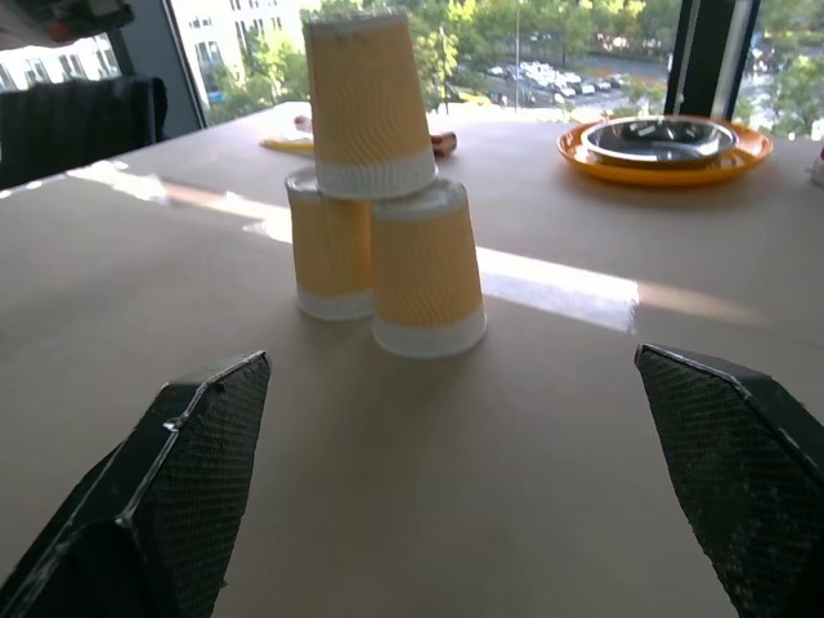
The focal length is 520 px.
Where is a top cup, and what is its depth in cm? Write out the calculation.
Position in the image: (374, 147)
Endpoints: (313, 113), (421, 100)
Apparent size = √((421 - 313)² + (113 - 100)²) = 109 px
Physical size ≈ 5.6 cm
Distance = focal length · physical size / apparent size = 520 · 5.6 / 109 = 26.7 cm
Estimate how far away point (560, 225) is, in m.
0.42
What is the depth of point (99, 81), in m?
1.05
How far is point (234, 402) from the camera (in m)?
0.08
